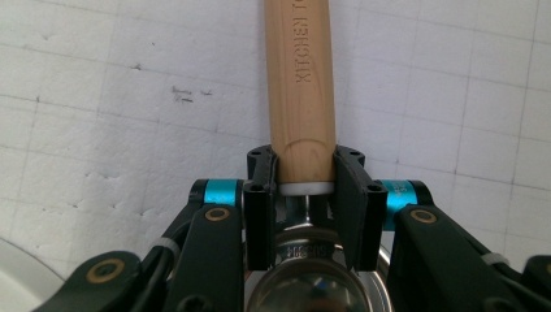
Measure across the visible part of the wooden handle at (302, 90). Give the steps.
True size ~ 1.9 cm
Opposite edges: (269, 92), (332, 89)
Size in the image = sqrt((332 - 269)**2 + (92 - 89)**2) = 63 px
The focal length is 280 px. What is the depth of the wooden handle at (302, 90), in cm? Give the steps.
Distance from the camera = focal length * true size / size in the image = 280 * 1.9 / 63 = 8.4 cm
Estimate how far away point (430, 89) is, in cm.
11.2
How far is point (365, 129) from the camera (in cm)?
11.1
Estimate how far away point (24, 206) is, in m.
0.107
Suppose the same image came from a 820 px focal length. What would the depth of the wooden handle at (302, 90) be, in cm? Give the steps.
Distance from the camera = focal length * true size / size in the image = 820 * 1.9 / 63 = 24.7 cm
